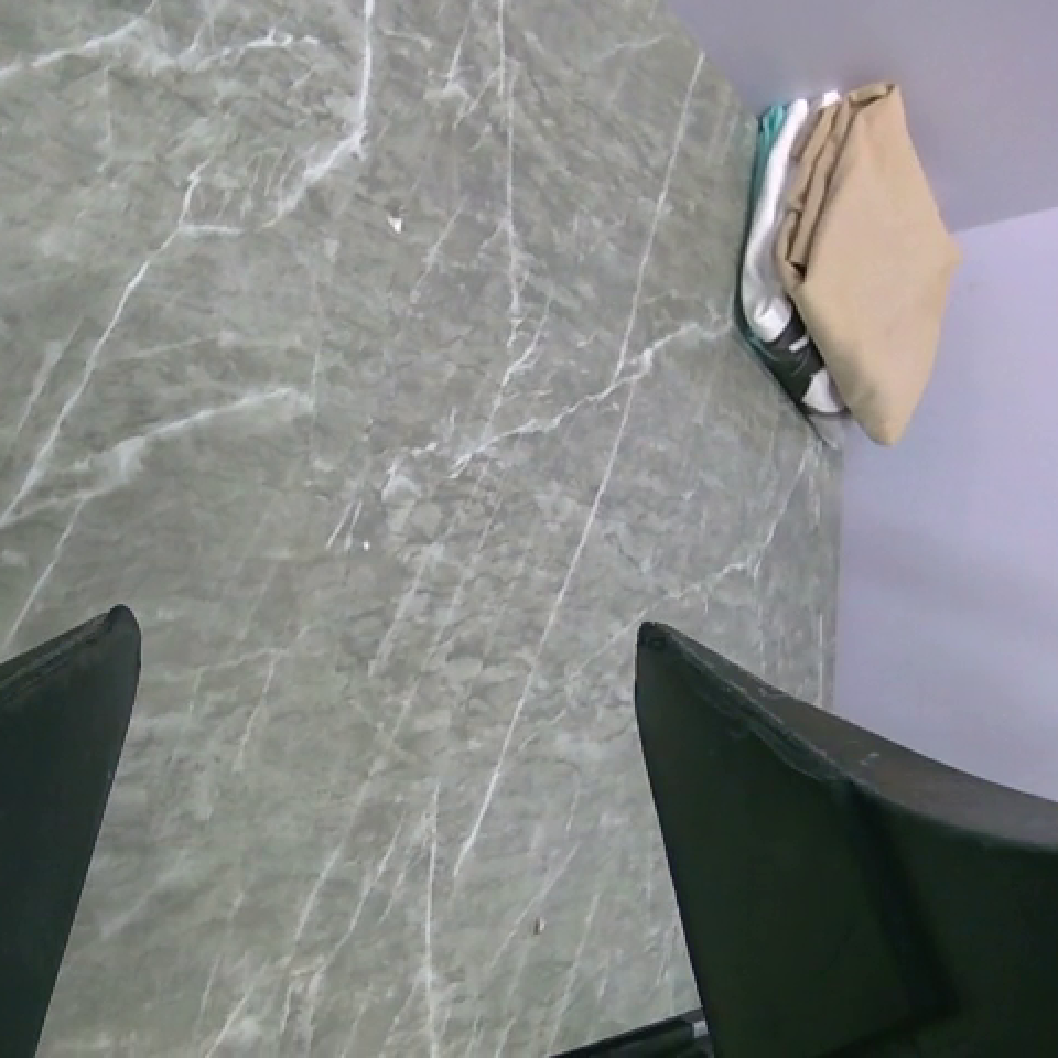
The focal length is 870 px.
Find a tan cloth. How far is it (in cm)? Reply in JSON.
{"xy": [865, 252], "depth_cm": 67.0}
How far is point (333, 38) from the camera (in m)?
0.40
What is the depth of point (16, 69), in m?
0.29
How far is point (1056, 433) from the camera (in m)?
0.74
